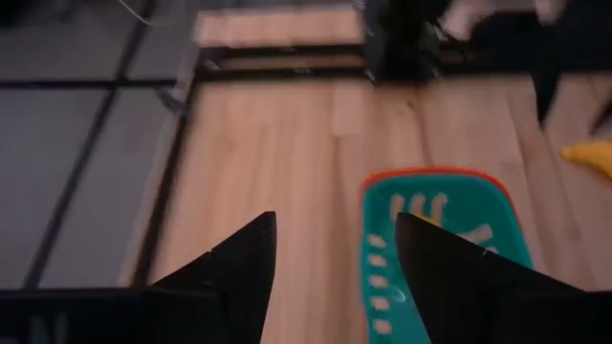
Q: Compute the depth of pixel (88, 238) in camera coordinates. I need it in centimetres.
A: 140.9cm
Q: Is pixel (284, 114) at a shallower depth than pixel (17, 191)? True or false?
A: True
Q: Work out how far pixel (463, 247) is from pixel (355, 196). I need it in centimetres.
A: 38.0cm
Q: Is pixel (463, 247) nearer than 5cm to the camera or not? True or false?
A: False
Q: Is pixel (68, 39) at a shallower depth than pixel (309, 16)? True or false?
A: False
Q: the camera and pixel (355, 196) less than 31cm apart? True or false?
A: False
Q: What's the as-the-crow-flies distance from pixel (17, 191) to pixel (309, 16) (centimetres)?
A: 178.5cm
